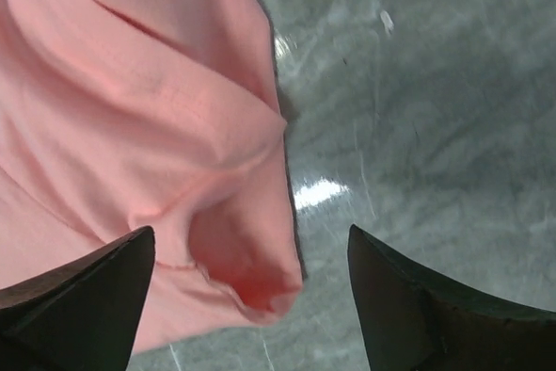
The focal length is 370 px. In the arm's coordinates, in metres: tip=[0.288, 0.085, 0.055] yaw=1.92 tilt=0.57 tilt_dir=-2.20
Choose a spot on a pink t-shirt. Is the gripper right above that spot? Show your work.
Pink t-shirt: pixel (116, 103)
Where the gripper would land: (282, 193)
Error right in the image ≈ -0.066 m
Error up in the image ≈ 0.047 m
Image right, in the arm's axes = (cos(yaw), sin(yaw)) = (cos(1.92), sin(1.92)) = (-0.342, 0.940)
Image up, in the arm's axes = (-sin(yaw), cos(yaw)) = (-0.940, -0.342)
Move = error right * image right + error up * image up = -0.066 * (-0.342, 0.940) + 0.047 * (-0.940, -0.342) = (-0.022, -0.078) m
Target = tip + move = (0.288, 0.085) + (-0.022, -0.078) = (0.266, 0.007) m
Distance to move = sqrt((-0.022)^2 + (-0.078)^2) = 0.081 m
Lined up (within 0.02 m)? 0.081 >= 0.02, so no
